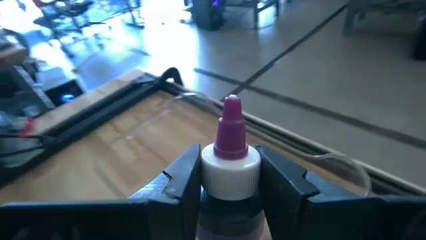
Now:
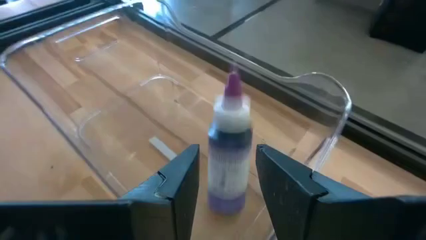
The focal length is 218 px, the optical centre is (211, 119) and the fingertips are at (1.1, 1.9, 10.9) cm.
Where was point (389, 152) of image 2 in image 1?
out of view
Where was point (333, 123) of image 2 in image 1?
[360, 183]
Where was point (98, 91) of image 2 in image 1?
[153, 164]
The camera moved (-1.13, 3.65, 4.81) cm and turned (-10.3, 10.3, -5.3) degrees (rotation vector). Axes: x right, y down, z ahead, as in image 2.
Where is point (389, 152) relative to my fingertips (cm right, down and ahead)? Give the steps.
In image 1: out of view, so can't triangulate
Estimated depth ≈ 24.7 cm
Right of the camera ≈ 20.4 cm
Down from the camera ≈ 3.7 cm
Offset = (right, down, depth) − fingertips = (20.4, 3.7, 24.7) − (1.1, 1.9, 10.9) = (19.3, 1.8, 13.8) cm
Would closing now pinch that exact spot? no
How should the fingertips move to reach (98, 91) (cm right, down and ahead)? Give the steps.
In image 1: (153, 164)
Lens distortion: small
Corrected for the turn = (153, 164) rotated by (10.3, -10.3, 5.3) degrees = (108, 118)
Disparity in y = 118 − 91 = 27 px
Pixels from centre = 118 − 119 = -1 px
Depth = (focal length × move down − pixels from centre × move ahead) / disparity = (218 × 3.65 − (-1) × 4.81) / 27 = (795.7 − (-4.81)) / 27 = 800.51 / 27 = 29.6 cm
Right of the camera ≈ -15.4 cm
Down from the camera ≈ -4.0 cm
Offset = (right, down, depth) − fingertips = (-15.4, -4.0, 29.6) − (1.1, 1.9, 10.9) = (-16.5, -5.9, 18.7) cm
Would closing now pinch that exact spot? no
